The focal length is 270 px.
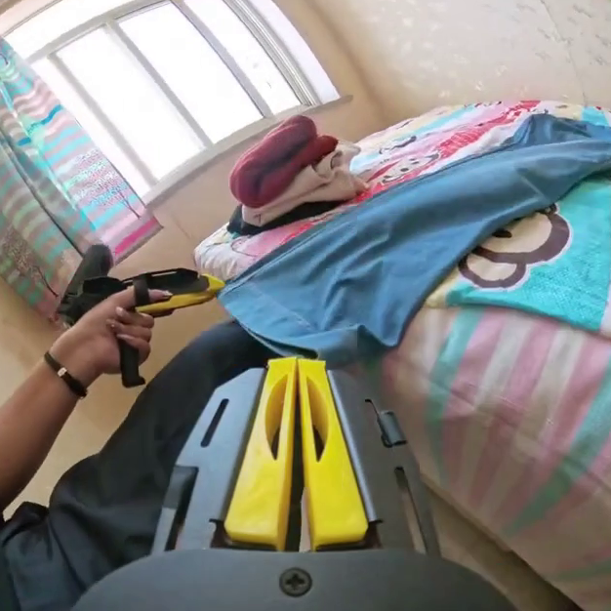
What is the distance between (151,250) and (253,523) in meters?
1.511

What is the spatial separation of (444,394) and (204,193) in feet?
4.977

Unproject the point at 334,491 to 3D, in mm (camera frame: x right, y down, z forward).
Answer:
(8, 47, 59)

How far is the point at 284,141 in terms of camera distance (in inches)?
21.48

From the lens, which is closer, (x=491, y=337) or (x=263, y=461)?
(x=263, y=461)

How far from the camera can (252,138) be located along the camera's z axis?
1.466 m

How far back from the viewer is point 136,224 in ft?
3.869

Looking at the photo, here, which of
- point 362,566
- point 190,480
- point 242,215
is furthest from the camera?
point 242,215

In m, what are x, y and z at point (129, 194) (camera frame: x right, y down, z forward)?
(-0.824, -0.578, 1.137)

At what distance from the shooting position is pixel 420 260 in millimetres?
271

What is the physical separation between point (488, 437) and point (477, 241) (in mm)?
184

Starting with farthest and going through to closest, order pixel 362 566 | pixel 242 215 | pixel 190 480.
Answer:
pixel 242 215 → pixel 190 480 → pixel 362 566

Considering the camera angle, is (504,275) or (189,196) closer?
(504,275)

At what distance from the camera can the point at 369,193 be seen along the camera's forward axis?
58.2 cm

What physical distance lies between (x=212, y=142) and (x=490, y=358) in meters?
1.859

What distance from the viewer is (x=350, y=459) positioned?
6.9 cm

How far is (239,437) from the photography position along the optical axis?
0.241 ft

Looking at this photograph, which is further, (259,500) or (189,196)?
(189,196)

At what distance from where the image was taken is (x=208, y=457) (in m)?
0.066

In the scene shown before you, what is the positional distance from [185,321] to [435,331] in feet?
4.892

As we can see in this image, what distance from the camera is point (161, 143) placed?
141.4 cm

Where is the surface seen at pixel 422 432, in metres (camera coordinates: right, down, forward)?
(0.119, 0.121, 0.238)
